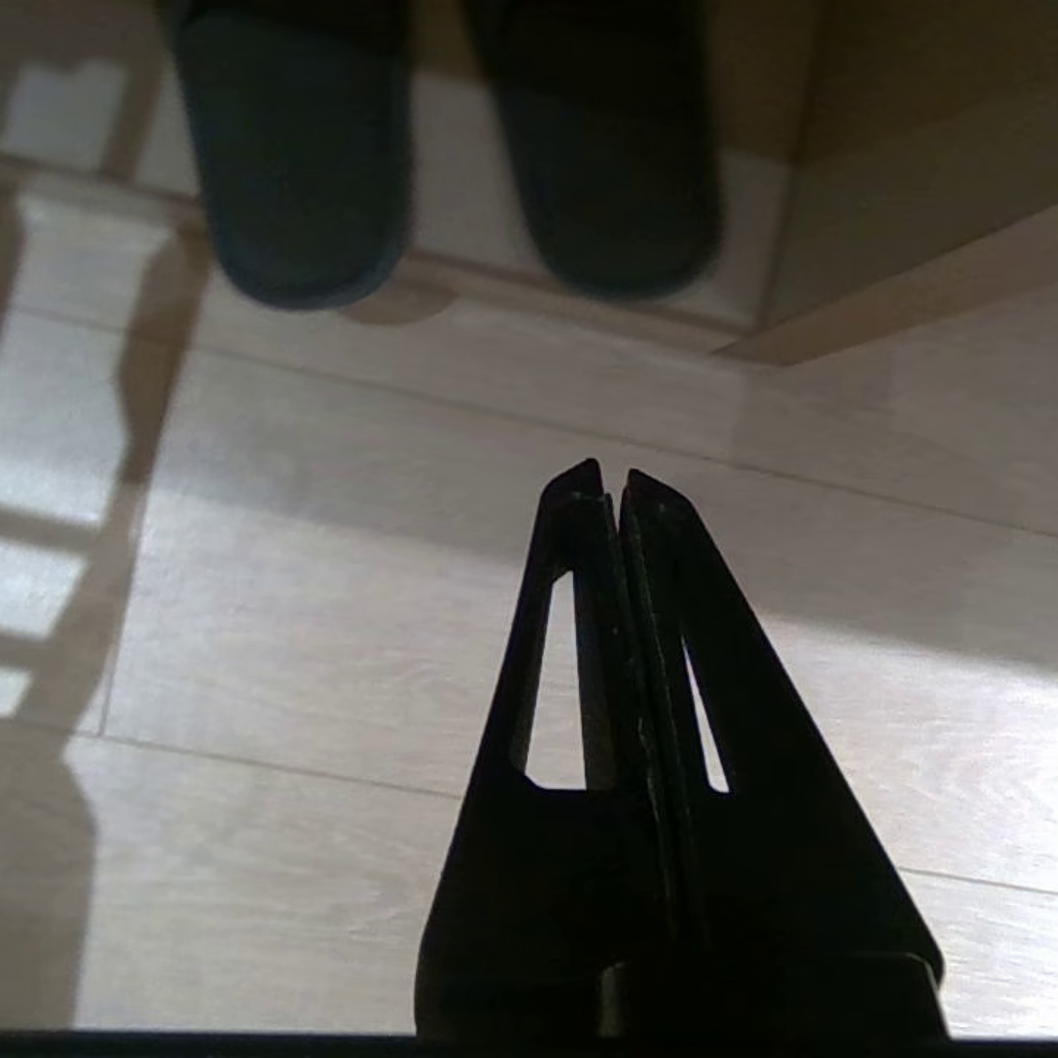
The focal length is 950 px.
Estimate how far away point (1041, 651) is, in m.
0.51
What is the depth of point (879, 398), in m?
0.49
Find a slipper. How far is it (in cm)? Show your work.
Location: (291, 63)
Opposite edges: (195, 155), (407, 151)
Span in the image = √((407 − 195)² + (155 − 151)²) = 212 px
Physical span ≈ 8.3 cm
Depth = focal length × physical span / span in the image = 950 × 8.3 / 212 = 37.2 cm
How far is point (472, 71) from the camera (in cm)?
38.3
